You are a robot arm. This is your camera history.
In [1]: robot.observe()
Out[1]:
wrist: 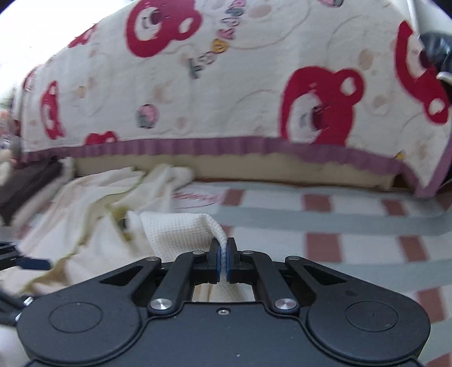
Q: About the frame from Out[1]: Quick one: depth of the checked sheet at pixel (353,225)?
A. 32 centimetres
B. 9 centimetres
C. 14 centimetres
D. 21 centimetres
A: A
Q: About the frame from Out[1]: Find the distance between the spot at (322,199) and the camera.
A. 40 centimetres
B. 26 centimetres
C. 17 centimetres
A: A
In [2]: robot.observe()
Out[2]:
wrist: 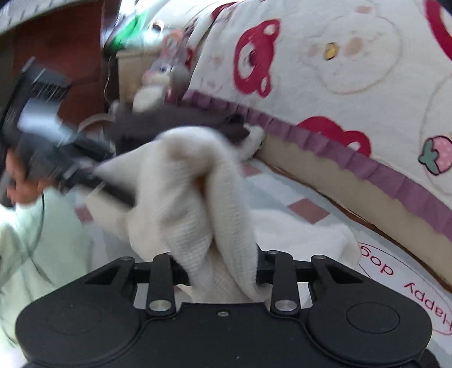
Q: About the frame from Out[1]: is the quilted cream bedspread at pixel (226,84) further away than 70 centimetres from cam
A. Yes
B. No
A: B
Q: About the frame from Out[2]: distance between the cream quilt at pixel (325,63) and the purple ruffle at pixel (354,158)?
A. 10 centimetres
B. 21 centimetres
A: B
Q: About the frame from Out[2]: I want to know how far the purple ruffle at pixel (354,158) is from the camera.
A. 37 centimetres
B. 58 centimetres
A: A
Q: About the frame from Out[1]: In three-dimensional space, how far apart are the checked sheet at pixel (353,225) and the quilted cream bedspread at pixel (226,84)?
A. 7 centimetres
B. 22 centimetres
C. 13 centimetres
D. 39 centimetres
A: D
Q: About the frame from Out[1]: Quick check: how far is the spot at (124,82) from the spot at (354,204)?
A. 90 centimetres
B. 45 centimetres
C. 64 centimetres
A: C
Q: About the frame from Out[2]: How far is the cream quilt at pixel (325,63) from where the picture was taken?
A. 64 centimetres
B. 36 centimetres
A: B
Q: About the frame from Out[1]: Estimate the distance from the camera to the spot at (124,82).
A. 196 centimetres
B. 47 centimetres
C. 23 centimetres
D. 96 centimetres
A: B
